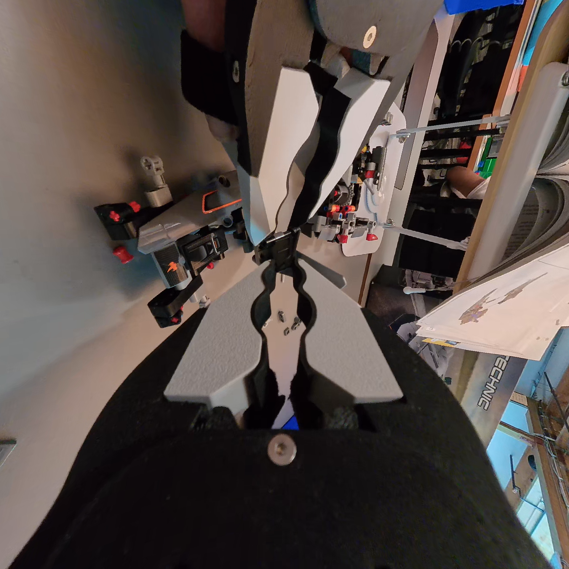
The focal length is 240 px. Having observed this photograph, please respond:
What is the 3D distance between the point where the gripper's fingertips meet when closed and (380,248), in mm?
401

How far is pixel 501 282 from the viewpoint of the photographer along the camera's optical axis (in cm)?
26.3

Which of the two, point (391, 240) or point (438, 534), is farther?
point (391, 240)

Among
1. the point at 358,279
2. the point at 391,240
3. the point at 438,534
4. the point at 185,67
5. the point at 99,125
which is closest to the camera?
the point at 438,534

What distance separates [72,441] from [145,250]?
136mm

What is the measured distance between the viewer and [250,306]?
94 mm

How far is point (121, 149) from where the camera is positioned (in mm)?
130

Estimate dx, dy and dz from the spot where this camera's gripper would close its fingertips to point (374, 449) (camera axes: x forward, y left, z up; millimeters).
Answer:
(-103, -18, -49)

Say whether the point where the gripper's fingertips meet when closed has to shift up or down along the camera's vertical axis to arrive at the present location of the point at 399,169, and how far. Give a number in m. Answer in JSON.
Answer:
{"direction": "up", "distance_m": 0.204}

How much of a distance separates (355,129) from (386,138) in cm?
30.2

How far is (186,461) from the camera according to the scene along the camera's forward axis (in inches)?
1.87

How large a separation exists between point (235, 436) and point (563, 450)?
7.630 metres

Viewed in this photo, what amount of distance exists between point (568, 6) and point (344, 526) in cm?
38.8

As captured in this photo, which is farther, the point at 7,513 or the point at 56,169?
the point at 7,513

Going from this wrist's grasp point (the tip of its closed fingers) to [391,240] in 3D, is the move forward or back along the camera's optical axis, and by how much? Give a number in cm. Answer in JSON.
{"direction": "forward", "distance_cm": 38.6}

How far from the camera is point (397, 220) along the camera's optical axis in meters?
0.533

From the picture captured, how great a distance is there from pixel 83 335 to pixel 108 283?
3.3 centimetres

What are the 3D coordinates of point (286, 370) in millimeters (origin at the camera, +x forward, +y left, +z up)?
(333, -2, -120)

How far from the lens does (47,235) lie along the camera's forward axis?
0.117 m

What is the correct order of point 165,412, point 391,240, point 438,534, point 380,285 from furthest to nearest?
point 391,240 > point 380,285 > point 165,412 > point 438,534

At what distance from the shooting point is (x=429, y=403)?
0.204 ft

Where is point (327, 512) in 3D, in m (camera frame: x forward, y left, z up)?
(0.041, -0.007, -0.039)

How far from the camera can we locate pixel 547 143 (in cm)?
22.4

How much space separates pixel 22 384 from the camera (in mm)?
125

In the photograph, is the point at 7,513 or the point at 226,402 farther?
the point at 7,513

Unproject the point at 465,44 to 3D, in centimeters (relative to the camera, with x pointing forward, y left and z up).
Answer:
(141.8, -107.5, 142.5)

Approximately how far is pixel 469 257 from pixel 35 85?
1.305 ft
